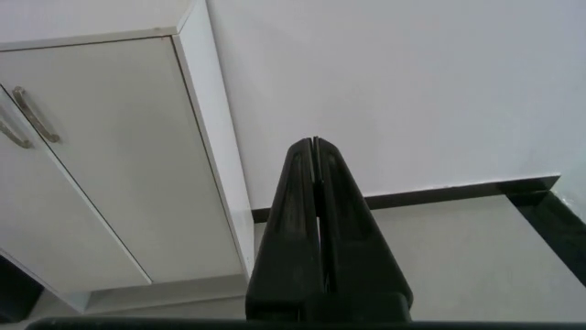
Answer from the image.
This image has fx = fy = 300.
Tell me whether pixel (62, 56) is closer to the camera than pixel (185, 308).
(1) Yes
(2) No
1
the depth at pixel (100, 83)?
(1) 106.2 cm
(2) 223.5 cm
(3) 470.4 cm
(4) 50.5 cm
4
Find the distance between pixel (356, 164) and pixel (52, 83).
(1) 63.4 cm
(2) 132.8 cm
(3) 91.8 cm
(4) 43.8 cm
3
Which one is less deep in the scene, pixel (356, 164) or pixel (52, 83)?
(1) pixel (52, 83)
(2) pixel (356, 164)
1
